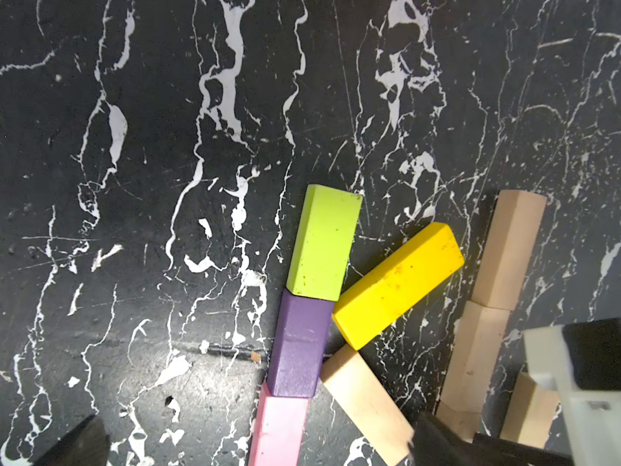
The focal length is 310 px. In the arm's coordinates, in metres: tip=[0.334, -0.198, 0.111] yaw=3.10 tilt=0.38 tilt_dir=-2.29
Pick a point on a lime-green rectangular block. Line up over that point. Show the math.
Lime-green rectangular block: pixel (331, 208)
Where the gripper would land: (224, 314)
Error right in the image ≈ 0.061 m
Error up in the image ≈ 0.061 m
Image right, in the arm's axes = (cos(yaw), sin(yaw)) = (cos(3.10), sin(3.10)) = (-0.999, 0.042)
Image up, in the arm's axes = (-sin(yaw), cos(yaw)) = (-0.042, -0.999)
Move = error right × image right + error up × image up = 0.061 × (-0.999, 0.042) + 0.061 × (-0.042, -0.999) = (-0.064, -0.058) m
New position = tip + move = (0.334, -0.198) + (-0.064, -0.058) = (0.270, -0.256) m
Distance to move = √((-0.064)² + (-0.058)²) = 0.086 m
Lined up before the move (within 0.02 m)? 0.086 ≥ 0.02, so no
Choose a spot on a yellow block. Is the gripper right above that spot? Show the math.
Yellow block: pixel (425, 261)
Where the gripper would land: (224, 314)
Error right in the image ≈ 0.125 m
Error up in the image ≈ 0.029 m
Image right, in the arm's axes = (cos(yaw), sin(yaw)) = (cos(3.10), sin(3.10)) = (-0.999, 0.042)
Image up, in the arm's axes = (-sin(yaw), cos(yaw)) = (-0.042, -0.999)
Move = error right × image right + error up × image up = 0.125 × (-0.999, 0.042) + 0.029 × (-0.042, -0.999) = (-0.126, -0.024) m
New position = tip + move = (0.334, -0.198) + (-0.126, -0.024) = (0.208, -0.222) m
Distance to move = √((-0.126)² + (-0.024)²) = 0.128 m
Lined up (within 0.02 m)? 0.128 ≥ 0.02, so no
